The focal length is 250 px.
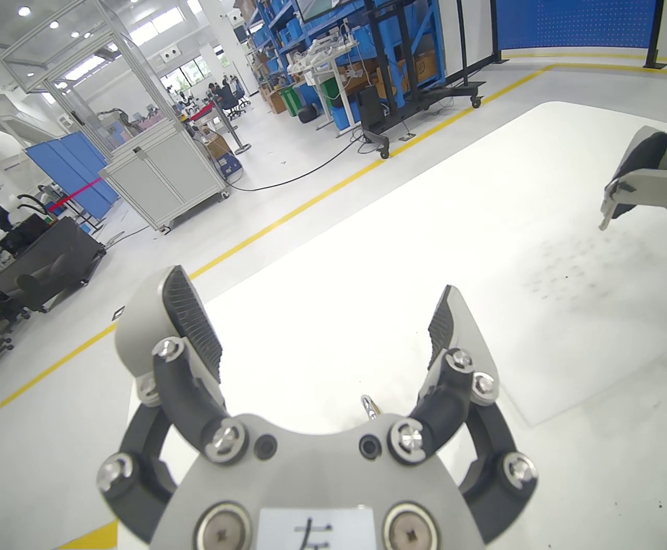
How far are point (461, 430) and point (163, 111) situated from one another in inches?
128.97

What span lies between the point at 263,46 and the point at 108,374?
6.824 meters

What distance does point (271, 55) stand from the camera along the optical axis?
557.4 cm

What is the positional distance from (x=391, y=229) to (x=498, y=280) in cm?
17.9

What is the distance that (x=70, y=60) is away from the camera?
1.838m

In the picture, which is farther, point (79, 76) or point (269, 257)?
point (79, 76)

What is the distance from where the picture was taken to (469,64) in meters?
2.579

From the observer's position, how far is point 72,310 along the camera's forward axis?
2.641 m

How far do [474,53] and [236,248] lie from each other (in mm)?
3287

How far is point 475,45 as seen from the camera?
2490mm

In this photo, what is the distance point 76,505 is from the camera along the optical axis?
3.457 feet

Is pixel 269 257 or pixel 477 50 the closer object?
pixel 269 257

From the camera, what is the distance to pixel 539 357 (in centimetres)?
22.4

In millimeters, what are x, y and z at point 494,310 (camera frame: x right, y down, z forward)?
(187, 38, 268)

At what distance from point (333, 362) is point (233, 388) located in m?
0.146

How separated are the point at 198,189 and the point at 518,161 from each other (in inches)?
123.37

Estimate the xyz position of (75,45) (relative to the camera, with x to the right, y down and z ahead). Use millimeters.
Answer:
(-2110, -1948, 1799)

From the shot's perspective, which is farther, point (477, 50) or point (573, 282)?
point (477, 50)

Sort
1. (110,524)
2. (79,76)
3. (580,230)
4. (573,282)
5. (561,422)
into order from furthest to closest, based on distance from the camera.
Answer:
(79,76), (110,524), (580,230), (573,282), (561,422)

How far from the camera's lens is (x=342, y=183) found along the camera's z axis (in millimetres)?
2080

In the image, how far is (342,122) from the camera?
3005mm

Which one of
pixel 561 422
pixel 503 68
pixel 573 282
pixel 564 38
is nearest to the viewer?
pixel 561 422

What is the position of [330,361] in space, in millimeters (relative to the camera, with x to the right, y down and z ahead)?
(8, 106, 307)
